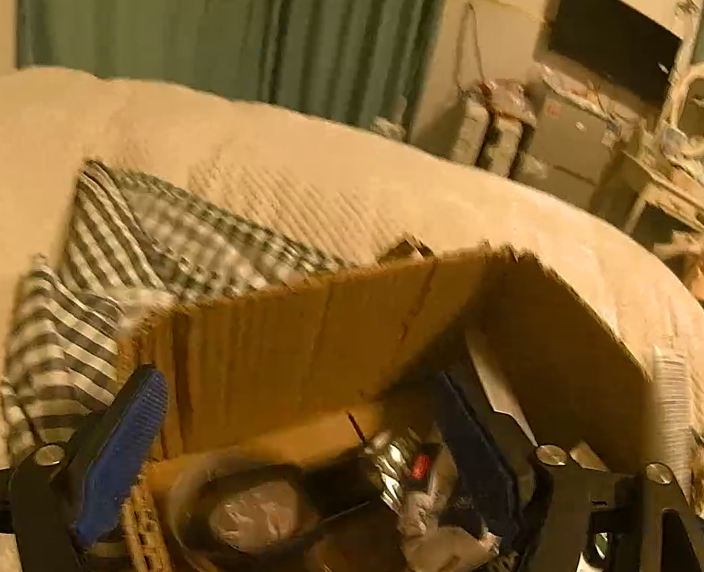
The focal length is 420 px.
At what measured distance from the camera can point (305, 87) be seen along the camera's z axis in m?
2.220

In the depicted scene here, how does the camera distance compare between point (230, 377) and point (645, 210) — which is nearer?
point (230, 377)

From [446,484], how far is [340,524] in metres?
0.071

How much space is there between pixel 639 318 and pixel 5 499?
59.1cm

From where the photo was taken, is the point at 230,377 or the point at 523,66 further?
the point at 523,66

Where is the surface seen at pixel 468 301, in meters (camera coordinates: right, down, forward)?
(0.084, 0.012, 0.291)

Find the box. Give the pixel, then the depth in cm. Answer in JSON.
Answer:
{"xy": [315, 339], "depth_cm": 23.2}

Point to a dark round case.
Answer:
(247, 522)

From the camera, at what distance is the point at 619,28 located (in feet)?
4.889

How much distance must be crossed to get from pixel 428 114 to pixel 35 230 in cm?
211.7

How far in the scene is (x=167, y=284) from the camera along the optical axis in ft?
1.147

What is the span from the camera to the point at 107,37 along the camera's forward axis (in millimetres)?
929

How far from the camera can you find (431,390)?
1.150 feet

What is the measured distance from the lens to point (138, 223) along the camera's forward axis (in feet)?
1.239

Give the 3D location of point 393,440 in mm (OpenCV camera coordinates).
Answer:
(29, 100, 258)

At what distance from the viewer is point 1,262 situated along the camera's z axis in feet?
0.820

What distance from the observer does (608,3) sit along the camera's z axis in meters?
1.434

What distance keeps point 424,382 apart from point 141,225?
0.310 meters
